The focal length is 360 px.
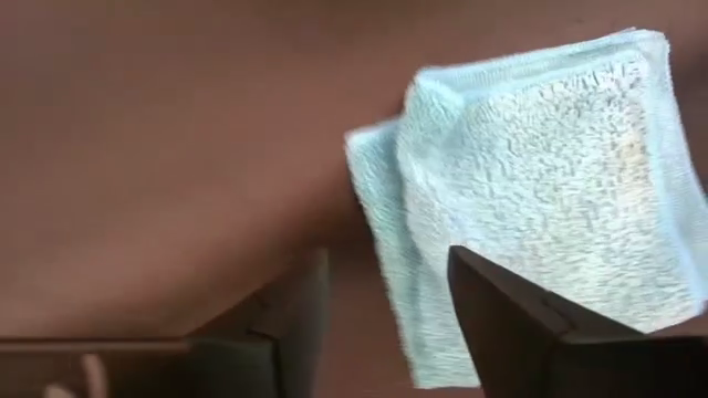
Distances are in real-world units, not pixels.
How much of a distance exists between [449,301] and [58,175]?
21.5 cm

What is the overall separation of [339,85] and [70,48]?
5.48 inches

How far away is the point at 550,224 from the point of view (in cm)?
18.7

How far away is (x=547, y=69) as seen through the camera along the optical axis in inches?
7.22

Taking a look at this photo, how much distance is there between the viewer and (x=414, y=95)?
0.16 meters

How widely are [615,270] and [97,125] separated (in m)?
0.28

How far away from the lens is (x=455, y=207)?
17.3 cm

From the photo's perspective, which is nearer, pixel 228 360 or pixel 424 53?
pixel 228 360

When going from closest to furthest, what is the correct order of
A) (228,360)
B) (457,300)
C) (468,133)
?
(228,360), (457,300), (468,133)

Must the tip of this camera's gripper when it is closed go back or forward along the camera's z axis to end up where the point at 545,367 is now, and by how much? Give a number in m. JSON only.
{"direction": "back", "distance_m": 0.049}

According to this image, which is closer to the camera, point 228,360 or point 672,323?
point 228,360

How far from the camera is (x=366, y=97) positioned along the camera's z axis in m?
0.19

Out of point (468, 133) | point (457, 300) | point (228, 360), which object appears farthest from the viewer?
point (468, 133)

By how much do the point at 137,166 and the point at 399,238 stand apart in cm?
14.1

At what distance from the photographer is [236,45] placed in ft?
0.60

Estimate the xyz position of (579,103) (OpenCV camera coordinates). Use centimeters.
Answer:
(11.3, -5.1, 18.1)

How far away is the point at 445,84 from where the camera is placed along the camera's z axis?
0.18 meters

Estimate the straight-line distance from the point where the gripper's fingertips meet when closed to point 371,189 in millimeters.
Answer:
79

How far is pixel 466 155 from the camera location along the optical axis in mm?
172

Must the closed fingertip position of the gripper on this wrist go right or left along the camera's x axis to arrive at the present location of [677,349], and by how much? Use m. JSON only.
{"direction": "right", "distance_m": 0.025}

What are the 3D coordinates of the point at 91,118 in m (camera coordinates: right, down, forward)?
(-0.138, -0.043, 0.183)

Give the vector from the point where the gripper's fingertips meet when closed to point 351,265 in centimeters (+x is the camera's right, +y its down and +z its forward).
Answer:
(-1.3, 1.4, 7.9)

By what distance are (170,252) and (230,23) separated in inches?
4.84

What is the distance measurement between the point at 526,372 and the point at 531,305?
0.01 meters

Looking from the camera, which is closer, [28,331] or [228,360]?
[228,360]

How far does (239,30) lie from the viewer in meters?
0.18

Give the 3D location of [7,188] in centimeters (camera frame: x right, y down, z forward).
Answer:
(-18.1, -0.7, 18.4)
